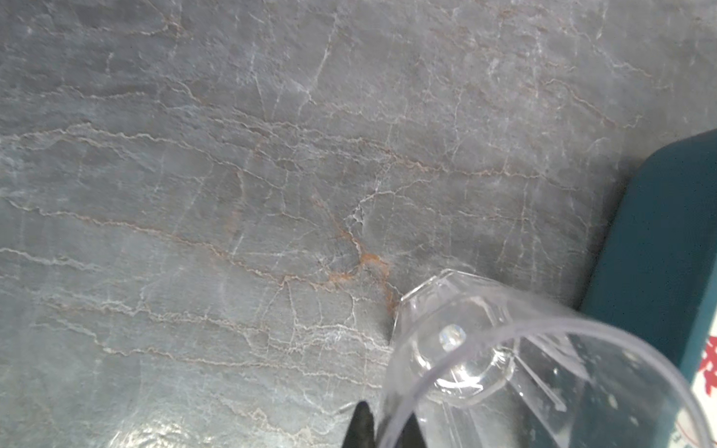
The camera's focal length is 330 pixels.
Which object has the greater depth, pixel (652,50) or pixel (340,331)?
Looks like pixel (652,50).
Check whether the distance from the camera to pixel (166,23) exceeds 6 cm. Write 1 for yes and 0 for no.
1
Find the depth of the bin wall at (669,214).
Around 13.9 cm.
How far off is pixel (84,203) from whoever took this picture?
Roughly 14.3 cm.
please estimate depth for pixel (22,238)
It's 13.9 cm away.
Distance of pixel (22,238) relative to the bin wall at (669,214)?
That's roughly 27.5 cm.
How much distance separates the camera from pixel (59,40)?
Close to 14.2 cm.
